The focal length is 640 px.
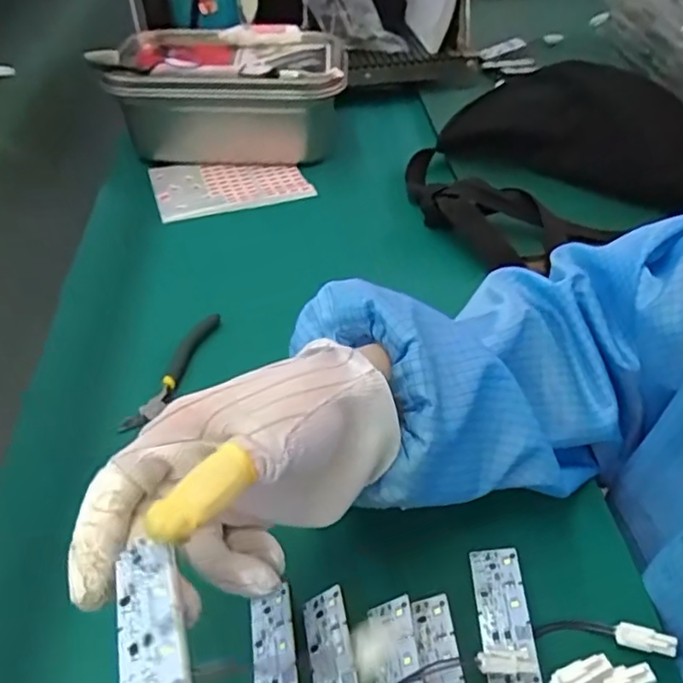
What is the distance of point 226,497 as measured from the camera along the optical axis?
0.737ft

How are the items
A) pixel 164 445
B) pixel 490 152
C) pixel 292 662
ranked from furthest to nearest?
pixel 490 152 → pixel 292 662 → pixel 164 445

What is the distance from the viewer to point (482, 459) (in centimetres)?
31.7

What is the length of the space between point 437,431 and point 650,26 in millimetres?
861

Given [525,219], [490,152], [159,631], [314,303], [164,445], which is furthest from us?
[490,152]

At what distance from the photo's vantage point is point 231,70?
0.67 meters

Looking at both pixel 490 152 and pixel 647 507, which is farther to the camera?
pixel 490 152

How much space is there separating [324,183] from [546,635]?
19.78 inches

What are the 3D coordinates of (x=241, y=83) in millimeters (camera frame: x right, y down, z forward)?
(-97, -250, 655)

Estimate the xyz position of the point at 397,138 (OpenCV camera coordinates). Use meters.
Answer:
(0.065, -0.231, 0.762)

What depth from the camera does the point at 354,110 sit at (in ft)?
2.54

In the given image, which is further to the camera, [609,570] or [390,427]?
[609,570]

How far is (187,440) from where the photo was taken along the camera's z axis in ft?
0.83

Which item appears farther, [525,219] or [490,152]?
[490,152]

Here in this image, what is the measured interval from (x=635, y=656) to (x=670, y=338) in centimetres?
15.7

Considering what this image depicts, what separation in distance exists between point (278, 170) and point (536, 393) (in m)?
0.45

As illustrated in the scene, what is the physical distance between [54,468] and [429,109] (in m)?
0.63

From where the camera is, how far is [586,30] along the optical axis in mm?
973

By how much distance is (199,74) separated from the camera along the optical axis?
0.66 meters

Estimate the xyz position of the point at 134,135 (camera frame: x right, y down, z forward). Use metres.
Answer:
(-0.215, -0.212, 0.694)

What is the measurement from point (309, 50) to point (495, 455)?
0.58 meters

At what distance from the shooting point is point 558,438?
1.177 ft

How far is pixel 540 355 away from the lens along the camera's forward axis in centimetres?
35.7
